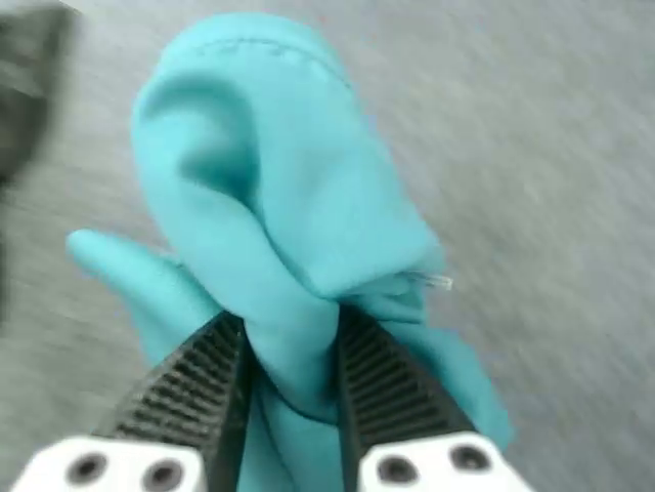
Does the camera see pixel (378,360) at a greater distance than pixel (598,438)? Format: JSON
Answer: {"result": false}
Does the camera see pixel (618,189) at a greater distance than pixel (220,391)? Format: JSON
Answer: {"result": true}
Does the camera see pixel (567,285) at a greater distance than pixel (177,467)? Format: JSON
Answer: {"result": true}
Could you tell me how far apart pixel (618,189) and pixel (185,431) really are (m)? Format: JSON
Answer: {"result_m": 0.325}
